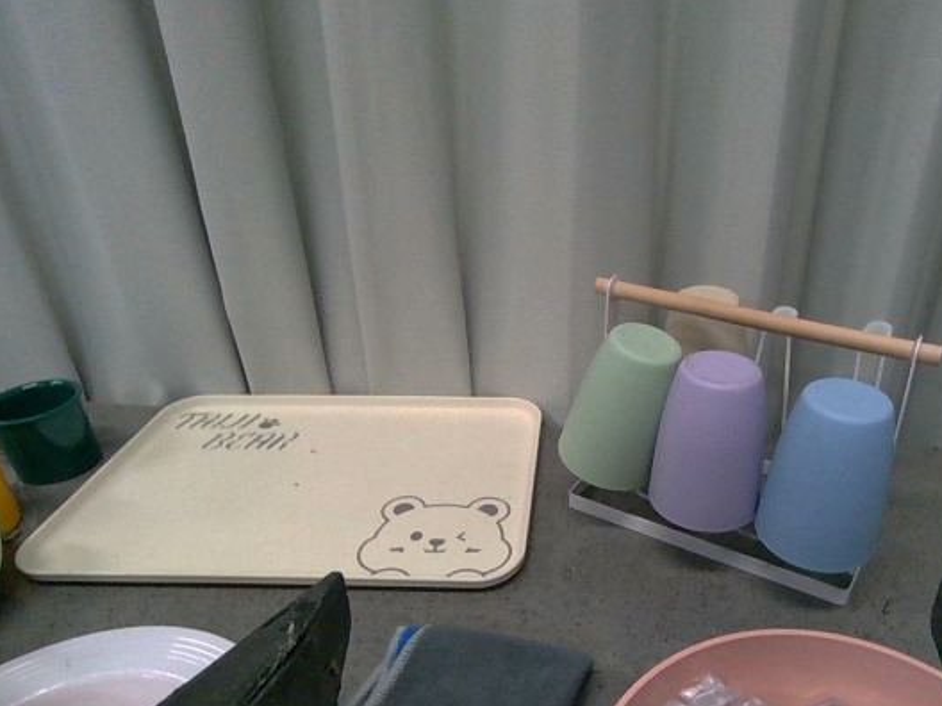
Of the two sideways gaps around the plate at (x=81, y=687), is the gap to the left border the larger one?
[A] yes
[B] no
B
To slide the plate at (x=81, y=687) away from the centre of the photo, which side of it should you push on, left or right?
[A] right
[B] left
A
